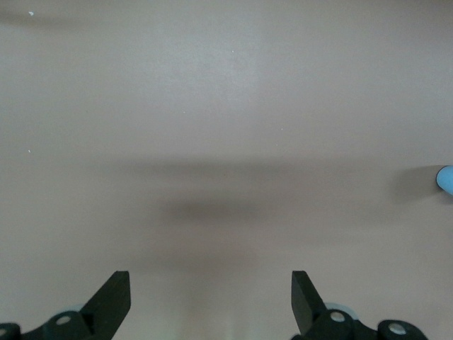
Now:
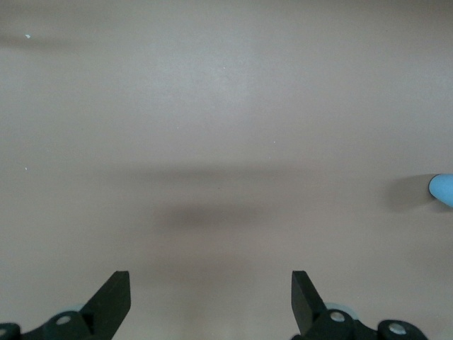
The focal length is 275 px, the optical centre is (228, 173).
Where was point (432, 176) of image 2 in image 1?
[441, 167]
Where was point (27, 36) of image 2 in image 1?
[31, 13]
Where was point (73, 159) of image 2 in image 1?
[77, 142]
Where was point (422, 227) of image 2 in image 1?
[428, 218]
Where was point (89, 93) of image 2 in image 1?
[94, 74]
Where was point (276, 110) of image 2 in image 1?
[284, 96]
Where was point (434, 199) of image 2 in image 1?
[442, 191]
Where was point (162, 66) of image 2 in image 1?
[169, 48]
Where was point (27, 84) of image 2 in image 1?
[30, 64]
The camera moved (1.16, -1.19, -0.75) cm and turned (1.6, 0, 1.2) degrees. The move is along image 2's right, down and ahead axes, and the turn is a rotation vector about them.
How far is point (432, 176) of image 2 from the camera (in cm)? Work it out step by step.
Match in image 1: (441, 167)
Lens distortion: small
With the camera's turn undone = (441, 167) rotated by (-1.6, 0, -1.2) degrees = (441, 170)
Parallax in x = 441 - 432 = 9 px, too small to triangulate
Depth ≈ 59.8 cm
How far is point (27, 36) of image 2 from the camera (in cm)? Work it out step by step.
Match in image 1: (31, 13)
Lens distortion: small
With the camera's turn undone = (31, 13) rotated by (-1.6, 0, -1.2) degrees = (31, 27)
Parallax in y = 27 - 36 = -9 px, too small to triangulate
Depth ≈ 48.3 cm
